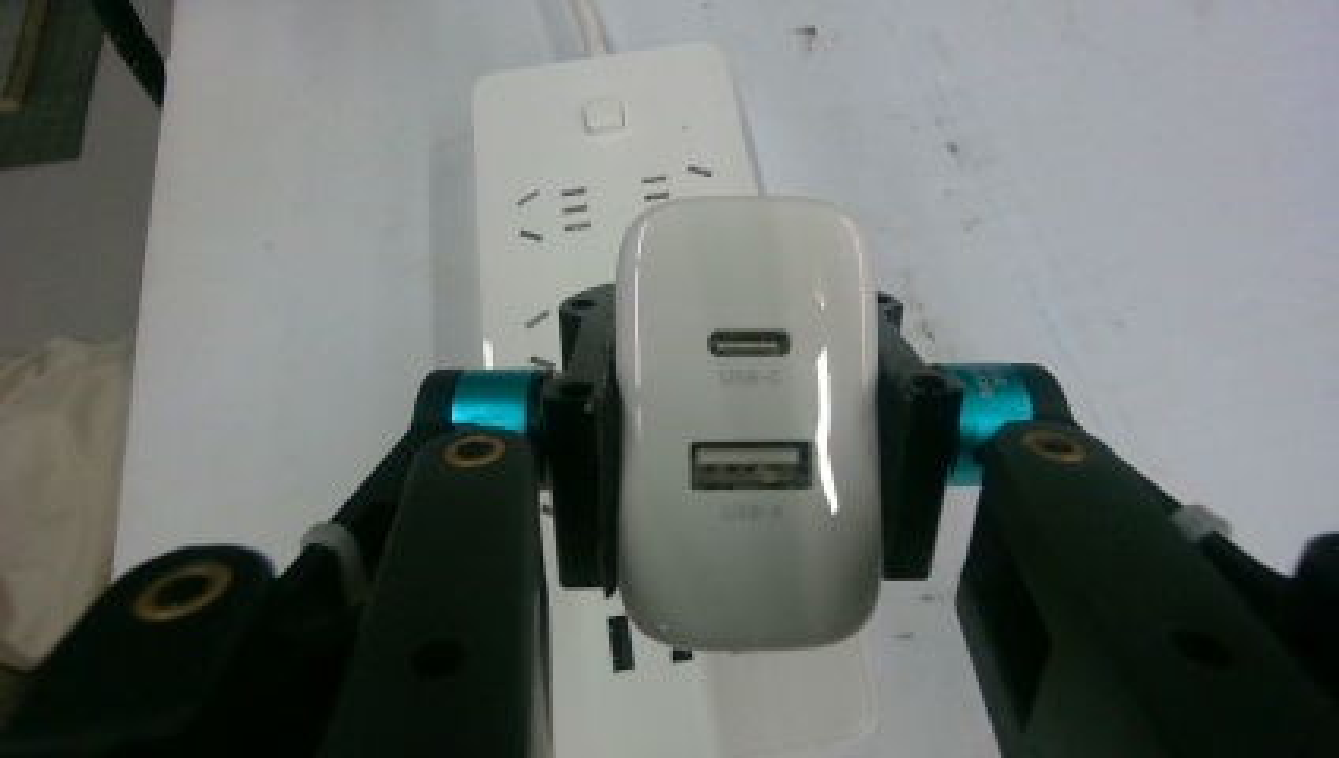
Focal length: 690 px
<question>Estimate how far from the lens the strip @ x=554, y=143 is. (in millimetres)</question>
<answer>Somewhere near 217 millimetres.</answer>
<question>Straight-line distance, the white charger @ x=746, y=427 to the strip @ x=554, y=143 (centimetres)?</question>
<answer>That's roughly 15.5 centimetres.</answer>
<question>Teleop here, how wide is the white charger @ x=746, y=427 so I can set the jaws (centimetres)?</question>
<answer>Approximately 3.5 centimetres.</answer>
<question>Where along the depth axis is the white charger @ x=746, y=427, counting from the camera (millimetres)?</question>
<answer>Maybe 94 millimetres.</answer>
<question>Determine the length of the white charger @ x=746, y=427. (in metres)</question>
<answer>It measures roughly 0.063 metres.</answer>
